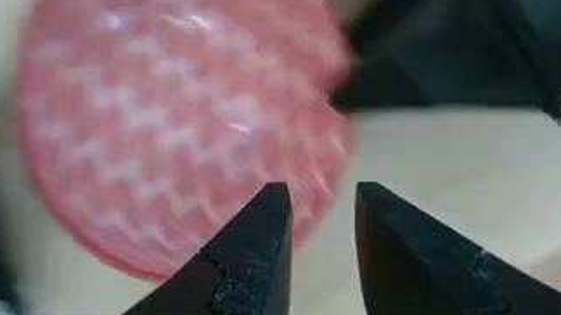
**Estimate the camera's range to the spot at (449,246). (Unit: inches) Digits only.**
3.1

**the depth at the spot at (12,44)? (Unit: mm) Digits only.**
238

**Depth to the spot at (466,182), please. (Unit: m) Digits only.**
0.255

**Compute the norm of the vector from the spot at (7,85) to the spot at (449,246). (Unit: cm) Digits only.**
21.8

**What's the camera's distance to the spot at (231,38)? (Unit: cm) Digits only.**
19.5

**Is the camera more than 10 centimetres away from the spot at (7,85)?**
yes

